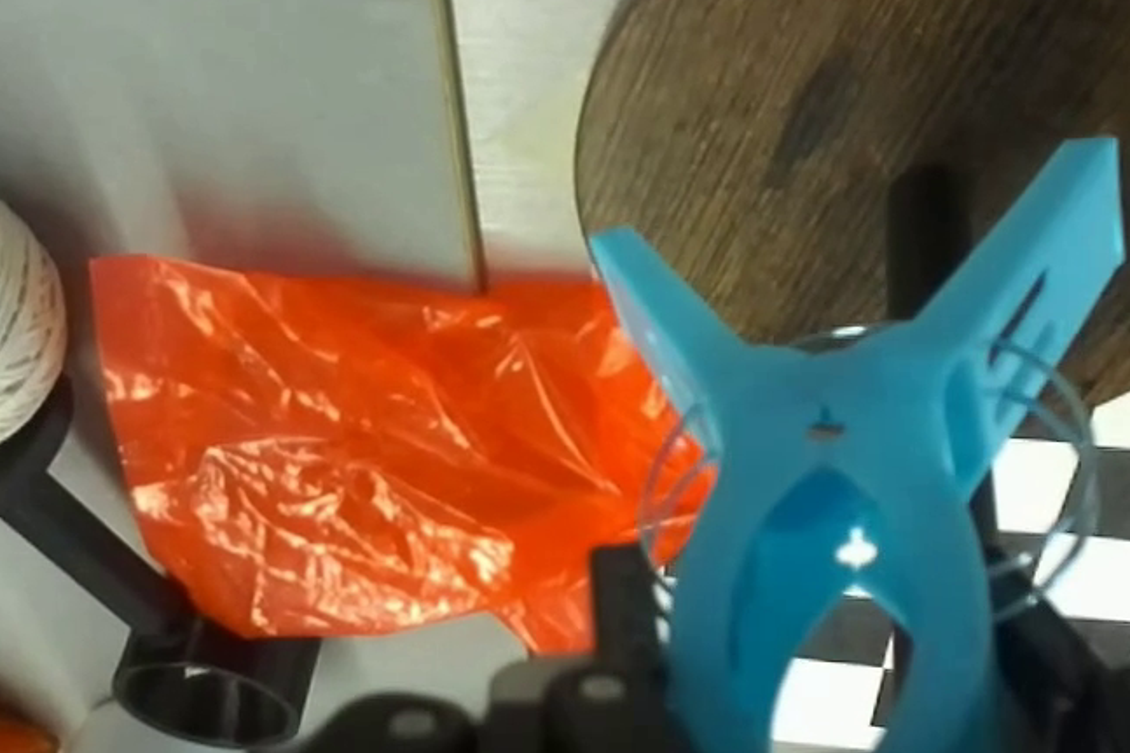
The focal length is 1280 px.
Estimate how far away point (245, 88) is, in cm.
32.0
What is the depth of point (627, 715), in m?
0.122
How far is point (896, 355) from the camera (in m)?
0.156
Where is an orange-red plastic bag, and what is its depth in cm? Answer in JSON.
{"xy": [390, 439], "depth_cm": 37.8}
